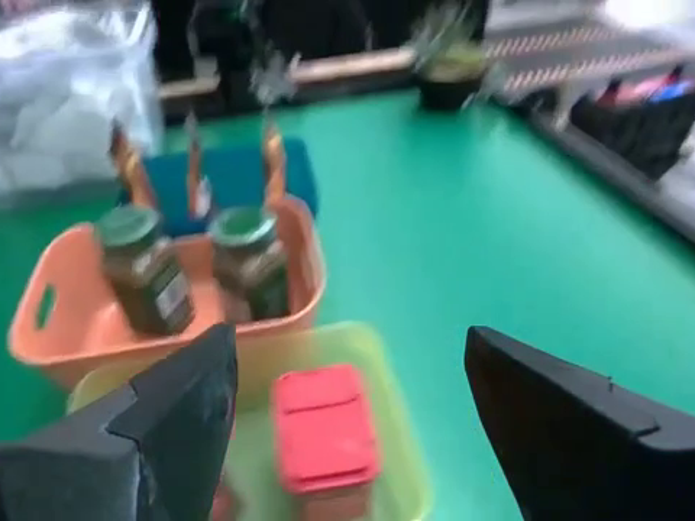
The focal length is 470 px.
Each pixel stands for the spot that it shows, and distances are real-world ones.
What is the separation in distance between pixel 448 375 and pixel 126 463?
32.0cm

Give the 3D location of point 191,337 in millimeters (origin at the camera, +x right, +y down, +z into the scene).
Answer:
(-96, 48, 282)

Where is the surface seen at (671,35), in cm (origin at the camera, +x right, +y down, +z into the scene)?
(250.3, -175.0, 383.6)

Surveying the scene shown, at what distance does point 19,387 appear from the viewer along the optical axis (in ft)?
1.13

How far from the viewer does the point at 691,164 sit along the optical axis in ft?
8.45

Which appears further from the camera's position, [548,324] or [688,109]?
[688,109]

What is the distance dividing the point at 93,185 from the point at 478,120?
20.57 inches

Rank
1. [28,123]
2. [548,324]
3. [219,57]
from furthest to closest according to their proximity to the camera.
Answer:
1. [219,57]
2. [28,123]
3. [548,324]

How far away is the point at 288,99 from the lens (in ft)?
2.42

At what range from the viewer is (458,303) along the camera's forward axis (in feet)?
1.35

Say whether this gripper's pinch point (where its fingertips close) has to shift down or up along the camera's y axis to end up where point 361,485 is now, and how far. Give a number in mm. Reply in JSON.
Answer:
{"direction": "down", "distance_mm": 88}

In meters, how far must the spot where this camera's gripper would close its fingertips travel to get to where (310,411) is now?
0.15

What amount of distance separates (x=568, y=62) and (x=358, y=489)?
12.961 ft

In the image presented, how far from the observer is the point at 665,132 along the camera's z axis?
86.91 inches

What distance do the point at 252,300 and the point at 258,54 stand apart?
479 mm

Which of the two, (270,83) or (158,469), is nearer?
(158,469)

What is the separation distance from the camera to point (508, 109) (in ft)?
2.31

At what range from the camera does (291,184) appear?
48.0cm

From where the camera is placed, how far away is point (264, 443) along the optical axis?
31.2cm

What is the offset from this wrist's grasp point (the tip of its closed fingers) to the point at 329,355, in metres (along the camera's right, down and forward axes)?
(-0.014, 0.043, 0.199)

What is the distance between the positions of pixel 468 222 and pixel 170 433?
1.522ft

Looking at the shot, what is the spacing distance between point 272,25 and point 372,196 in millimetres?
1381

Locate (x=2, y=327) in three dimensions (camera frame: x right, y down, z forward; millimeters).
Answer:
(-308, 60, 393)

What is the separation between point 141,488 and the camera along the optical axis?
60 millimetres

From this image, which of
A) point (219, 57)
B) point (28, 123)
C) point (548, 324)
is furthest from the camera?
point (219, 57)

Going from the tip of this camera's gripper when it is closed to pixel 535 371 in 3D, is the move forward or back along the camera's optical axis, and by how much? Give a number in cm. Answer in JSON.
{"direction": "back", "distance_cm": 2.9}

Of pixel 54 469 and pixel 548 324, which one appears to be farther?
pixel 548 324
